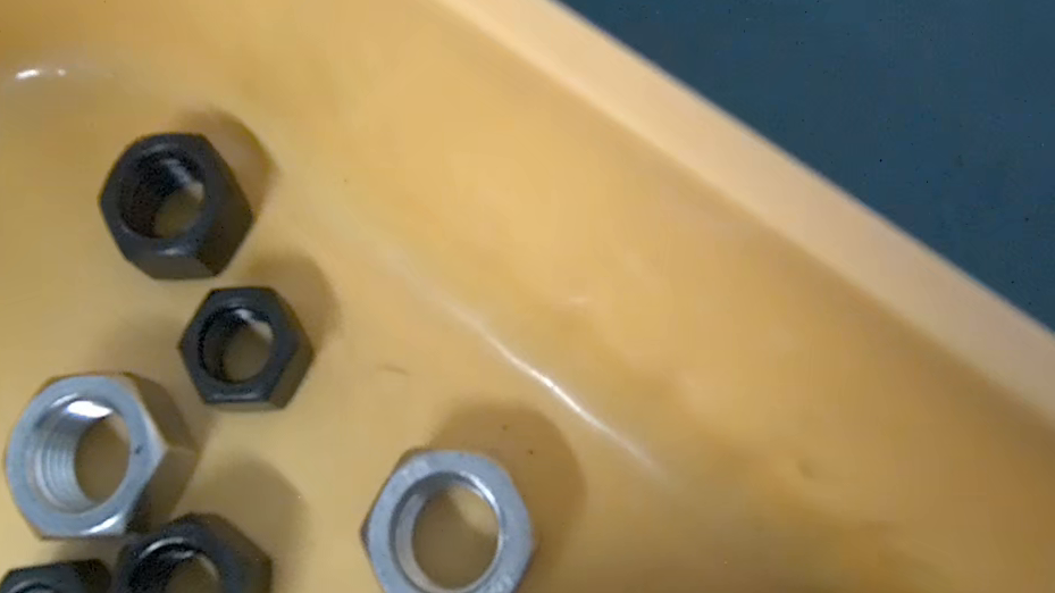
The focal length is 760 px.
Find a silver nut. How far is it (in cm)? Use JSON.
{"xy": [74, 402], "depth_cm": 12.0}
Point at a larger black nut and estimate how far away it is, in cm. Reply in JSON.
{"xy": [173, 166], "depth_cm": 12.9}
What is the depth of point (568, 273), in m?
0.101
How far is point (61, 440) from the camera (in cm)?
12.4
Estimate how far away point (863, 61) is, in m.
0.142
